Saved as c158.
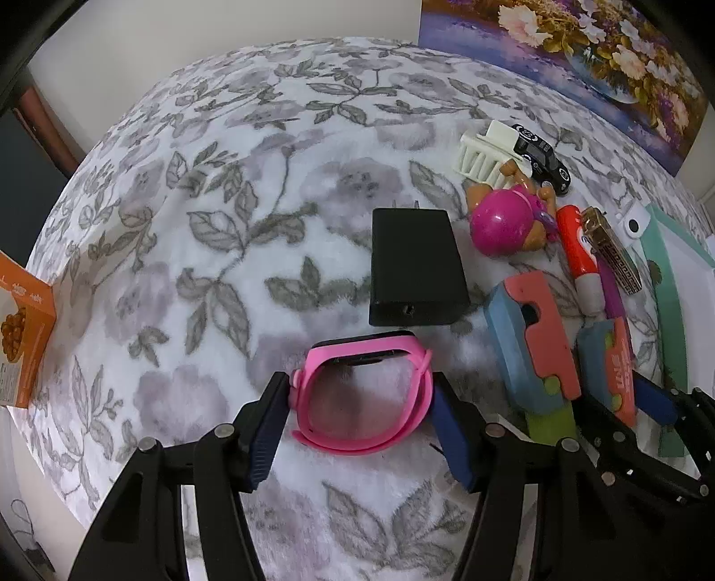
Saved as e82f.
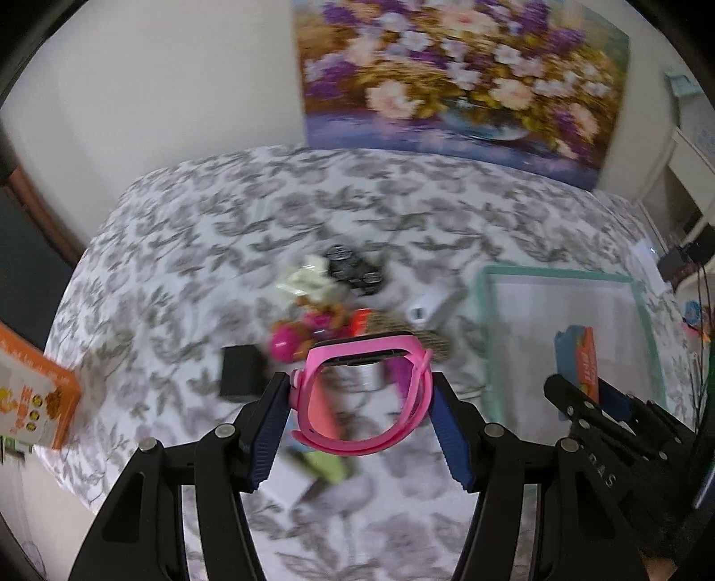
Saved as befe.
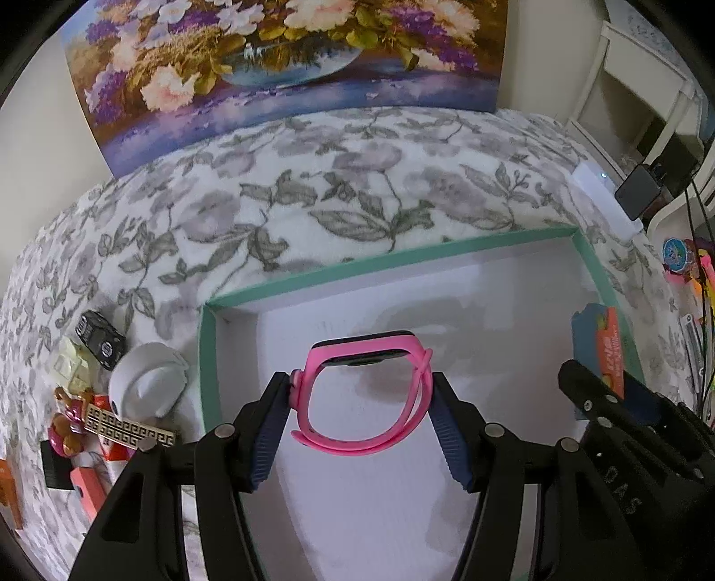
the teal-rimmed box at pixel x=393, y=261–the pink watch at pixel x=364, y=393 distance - 8 cm.
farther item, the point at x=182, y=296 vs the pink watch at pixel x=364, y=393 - The point at x=182, y=296.
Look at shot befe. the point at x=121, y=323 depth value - 18 cm.
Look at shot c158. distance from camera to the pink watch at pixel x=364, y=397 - 12 cm.
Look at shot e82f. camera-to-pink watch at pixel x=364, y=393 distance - 25 cm.
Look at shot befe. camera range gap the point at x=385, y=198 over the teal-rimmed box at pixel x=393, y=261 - 5 cm.
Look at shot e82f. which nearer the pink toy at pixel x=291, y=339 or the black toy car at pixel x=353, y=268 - The pink toy.
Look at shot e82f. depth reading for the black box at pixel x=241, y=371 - 23 cm.
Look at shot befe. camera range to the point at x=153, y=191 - 24 cm.
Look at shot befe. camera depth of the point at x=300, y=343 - 17 cm.
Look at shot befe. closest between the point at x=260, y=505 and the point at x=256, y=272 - The point at x=260, y=505.
